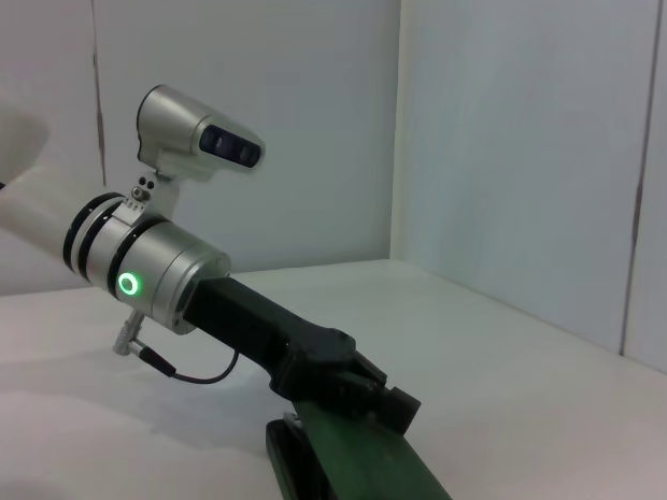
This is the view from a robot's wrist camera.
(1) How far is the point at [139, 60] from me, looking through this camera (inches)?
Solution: 28.4
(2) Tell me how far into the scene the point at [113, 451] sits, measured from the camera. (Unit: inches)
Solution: 16.8
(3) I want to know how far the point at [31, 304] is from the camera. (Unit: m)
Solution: 0.704
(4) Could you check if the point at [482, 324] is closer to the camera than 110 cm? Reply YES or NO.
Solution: YES
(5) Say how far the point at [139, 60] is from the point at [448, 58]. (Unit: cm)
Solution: 34.9
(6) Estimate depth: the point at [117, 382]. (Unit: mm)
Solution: 527
